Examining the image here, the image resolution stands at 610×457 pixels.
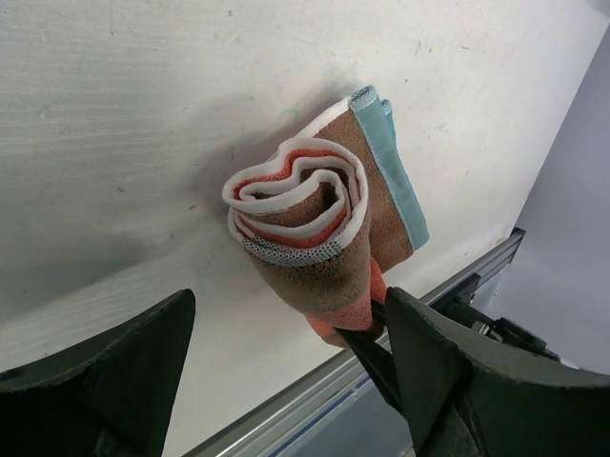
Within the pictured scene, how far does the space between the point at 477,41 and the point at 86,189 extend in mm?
278

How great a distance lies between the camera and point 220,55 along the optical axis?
0.14m

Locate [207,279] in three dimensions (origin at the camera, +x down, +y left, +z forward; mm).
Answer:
(25, 53, 191)

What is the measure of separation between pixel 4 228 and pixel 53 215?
14 millimetres

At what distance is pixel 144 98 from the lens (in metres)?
0.13

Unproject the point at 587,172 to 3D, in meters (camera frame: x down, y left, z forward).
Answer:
(-0.097, -0.457, 0.607)

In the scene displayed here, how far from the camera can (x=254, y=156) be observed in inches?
6.96

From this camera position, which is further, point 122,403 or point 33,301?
point 33,301

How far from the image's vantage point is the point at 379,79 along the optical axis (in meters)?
0.21

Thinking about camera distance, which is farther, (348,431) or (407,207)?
(348,431)

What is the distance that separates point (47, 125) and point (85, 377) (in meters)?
0.08

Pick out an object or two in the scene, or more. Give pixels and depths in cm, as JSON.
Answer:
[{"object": "rust-brown towel", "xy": [315, 228], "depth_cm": 14.0}]

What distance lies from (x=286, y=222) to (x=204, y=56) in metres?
0.07

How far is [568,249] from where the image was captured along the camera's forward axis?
25.98 inches

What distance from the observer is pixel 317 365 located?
33.4 cm

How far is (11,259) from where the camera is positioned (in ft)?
0.41

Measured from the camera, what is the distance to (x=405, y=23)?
208 mm

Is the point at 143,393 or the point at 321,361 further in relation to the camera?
the point at 321,361
